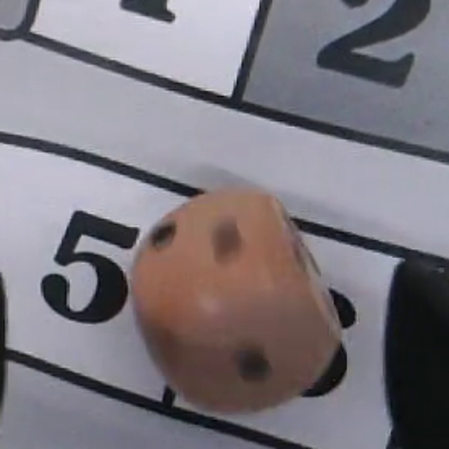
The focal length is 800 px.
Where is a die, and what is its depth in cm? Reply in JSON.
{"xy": [232, 300], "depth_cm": 13.4}
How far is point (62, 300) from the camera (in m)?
0.17
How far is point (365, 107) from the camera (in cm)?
16.5
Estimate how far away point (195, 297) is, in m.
0.14
